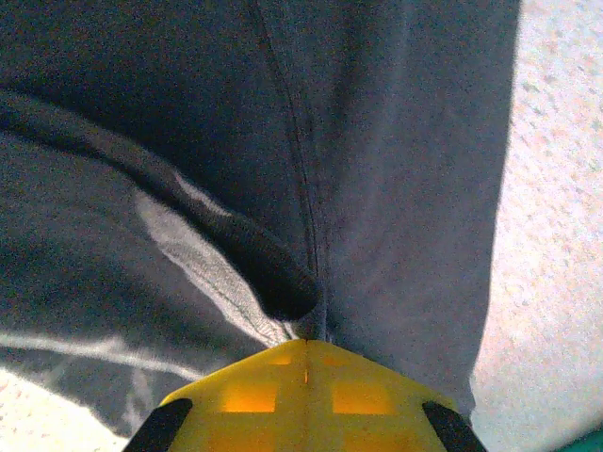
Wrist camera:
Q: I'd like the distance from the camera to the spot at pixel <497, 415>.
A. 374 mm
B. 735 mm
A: A.
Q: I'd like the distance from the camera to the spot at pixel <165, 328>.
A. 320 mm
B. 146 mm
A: B.
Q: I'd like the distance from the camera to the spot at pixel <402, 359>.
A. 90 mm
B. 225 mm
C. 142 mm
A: B.
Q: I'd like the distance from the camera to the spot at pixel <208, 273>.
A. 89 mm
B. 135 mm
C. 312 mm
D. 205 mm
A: B.
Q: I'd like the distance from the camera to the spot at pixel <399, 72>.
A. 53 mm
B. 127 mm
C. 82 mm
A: B.
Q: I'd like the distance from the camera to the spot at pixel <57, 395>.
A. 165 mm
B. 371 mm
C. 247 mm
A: A.
